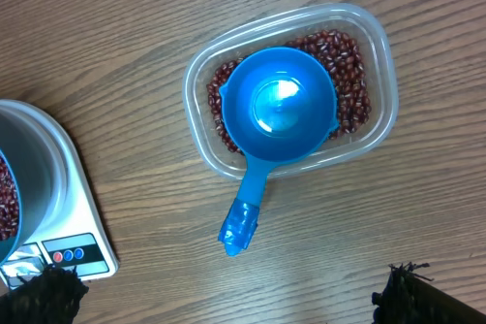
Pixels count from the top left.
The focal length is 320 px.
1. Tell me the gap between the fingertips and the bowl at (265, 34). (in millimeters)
I'd put it at 196 mm.
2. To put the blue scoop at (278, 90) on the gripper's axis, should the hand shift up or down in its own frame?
You'd move up.
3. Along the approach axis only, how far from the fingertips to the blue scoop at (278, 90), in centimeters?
19.3 cm.
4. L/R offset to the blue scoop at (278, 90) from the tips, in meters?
0.036 m to the right or so.
